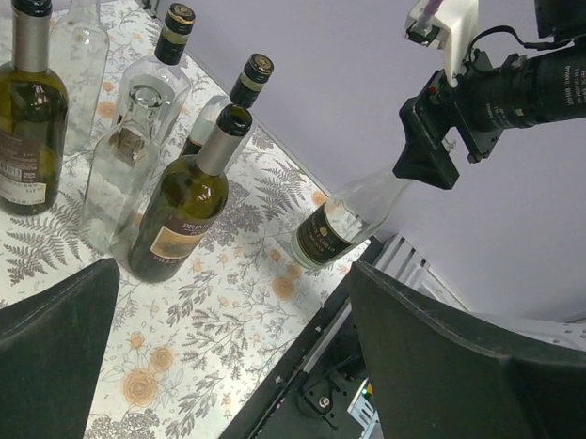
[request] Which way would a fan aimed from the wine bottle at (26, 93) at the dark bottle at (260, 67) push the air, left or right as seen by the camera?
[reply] right
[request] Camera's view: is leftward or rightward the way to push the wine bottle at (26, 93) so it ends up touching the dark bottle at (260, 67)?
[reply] rightward
